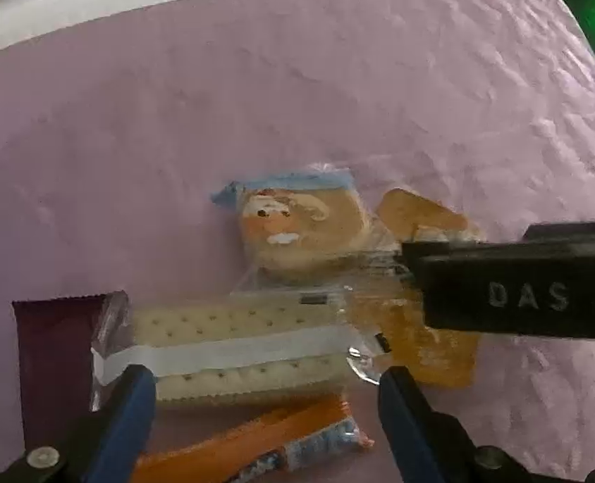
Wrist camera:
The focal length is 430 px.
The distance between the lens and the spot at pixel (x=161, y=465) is 122 mm.
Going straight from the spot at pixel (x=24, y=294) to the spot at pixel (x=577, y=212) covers 308 mm.
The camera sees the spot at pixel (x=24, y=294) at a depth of 167 mm.
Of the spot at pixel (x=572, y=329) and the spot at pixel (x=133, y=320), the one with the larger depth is the spot at pixel (x=133, y=320).
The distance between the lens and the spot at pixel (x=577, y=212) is 230 mm.
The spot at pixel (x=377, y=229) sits 175 mm from the camera.
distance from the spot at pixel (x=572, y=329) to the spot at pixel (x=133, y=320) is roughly 149 mm
